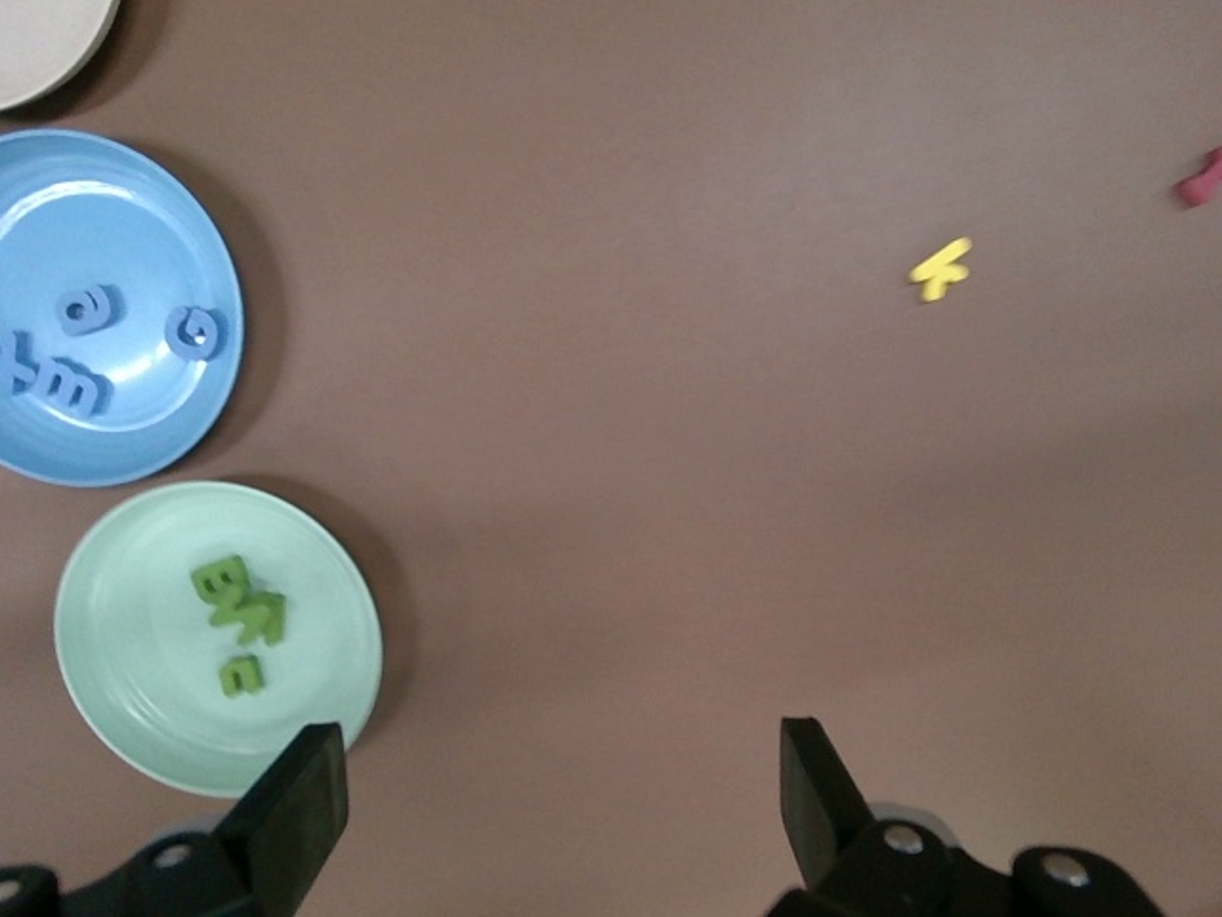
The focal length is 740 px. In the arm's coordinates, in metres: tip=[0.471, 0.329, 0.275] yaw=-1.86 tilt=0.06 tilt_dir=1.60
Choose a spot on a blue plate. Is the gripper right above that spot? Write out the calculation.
Blue plate: pixel (121, 297)
Going straight down, the gripper lands at: (618, 497)
Offset right in the image ≈ -0.290 m
Offset up in the image ≈ 0.121 m
Image right, in the arm's axes = (cos(yaw), sin(yaw)) = (cos(-1.86), sin(-1.86)) = (-0.285, -0.958)
Image up, in the arm's axes = (-sin(yaw), cos(yaw)) = (0.958, -0.285)
Move = offset right · image right + offset up · image up = -0.290 · (-0.285, -0.958) + 0.121 · (0.958, -0.285) = (0.199, 0.243) m
Target = tip + move = (0.471, 0.329) + (0.199, 0.243) = (0.670, 0.572) m
Distance to move = √(0.199² + 0.243²) = 0.314 m
Lined up (within 0.02 m)? 0.314 ≥ 0.02, so no
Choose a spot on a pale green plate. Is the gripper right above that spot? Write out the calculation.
Pale green plate: pixel (142, 658)
Going straight down, the gripper lands at: (618, 497)
Offset right in the image ≈ -0.302 m
Offset up in the image ≈ -0.101 m
Image right, in the arm's axes = (cos(yaw), sin(yaw)) = (cos(-1.86), sin(-1.86)) = (-0.285, -0.958)
Image up, in the arm's axes = (-sin(yaw), cos(yaw)) = (0.958, -0.285)
Move = offset right · image right + offset up · image up = -0.302 · (-0.285, -0.958) + (-0.101) · (0.958, -0.285) = (-0.011, 0.318) m
Target = tip + move = (0.471, 0.329) + (-0.011, 0.318) = (0.460, 0.647) m
Distance to move = √((-0.011)² + 0.318²) = 0.318 m
Lined up (within 0.02 m)? 0.318 ≥ 0.02, so no
